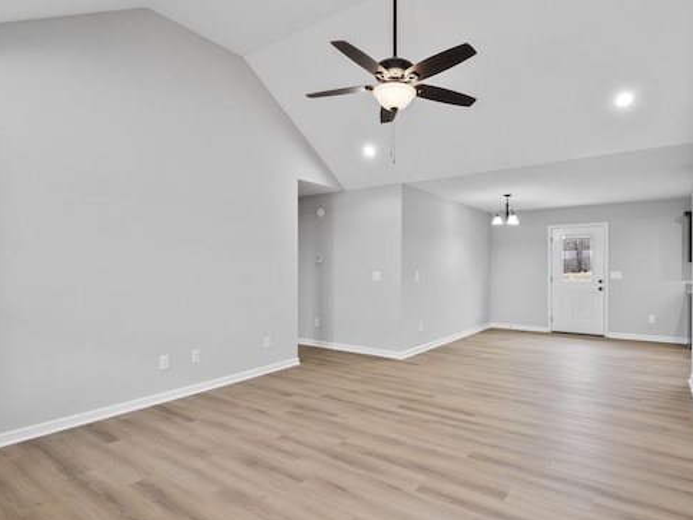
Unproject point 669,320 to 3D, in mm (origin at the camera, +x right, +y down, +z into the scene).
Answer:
(5380, 1000, 6657)

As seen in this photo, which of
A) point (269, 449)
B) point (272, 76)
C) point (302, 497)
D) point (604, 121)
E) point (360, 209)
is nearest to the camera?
point (302, 497)

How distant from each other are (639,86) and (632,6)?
2.44 feet

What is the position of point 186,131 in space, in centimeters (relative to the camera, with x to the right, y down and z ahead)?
(-157, -128, 447)

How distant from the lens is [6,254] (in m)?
3.37

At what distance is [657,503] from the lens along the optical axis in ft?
7.08

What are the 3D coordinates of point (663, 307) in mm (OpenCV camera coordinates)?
(5320, 790, 6715)

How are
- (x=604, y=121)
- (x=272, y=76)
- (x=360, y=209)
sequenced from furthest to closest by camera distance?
(x=360, y=209), (x=272, y=76), (x=604, y=121)

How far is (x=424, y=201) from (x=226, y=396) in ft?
12.9

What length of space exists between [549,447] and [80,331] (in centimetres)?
378

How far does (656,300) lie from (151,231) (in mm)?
7563

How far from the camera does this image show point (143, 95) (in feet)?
13.7

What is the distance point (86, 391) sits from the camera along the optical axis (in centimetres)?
375

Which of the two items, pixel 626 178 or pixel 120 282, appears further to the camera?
pixel 626 178

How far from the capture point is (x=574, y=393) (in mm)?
4139

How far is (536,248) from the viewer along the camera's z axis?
26.6ft

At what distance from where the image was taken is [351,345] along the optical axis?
642 cm

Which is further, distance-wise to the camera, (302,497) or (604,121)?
(604,121)

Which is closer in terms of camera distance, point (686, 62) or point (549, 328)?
point (686, 62)

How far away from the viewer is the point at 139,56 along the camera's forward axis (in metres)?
4.13

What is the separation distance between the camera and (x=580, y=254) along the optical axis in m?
7.60

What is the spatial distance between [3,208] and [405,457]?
3384mm

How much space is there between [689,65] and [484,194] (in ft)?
11.6
